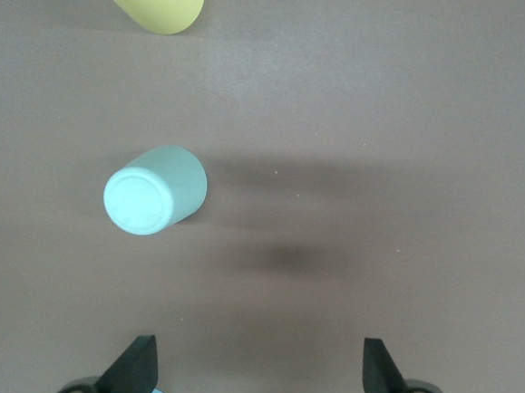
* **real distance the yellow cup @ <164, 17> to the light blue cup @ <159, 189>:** 14.0 centimeters
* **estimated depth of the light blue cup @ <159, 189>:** 27.2 centimeters
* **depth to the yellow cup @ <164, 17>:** 28.1 centimeters
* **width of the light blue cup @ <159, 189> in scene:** 6.4 centimeters
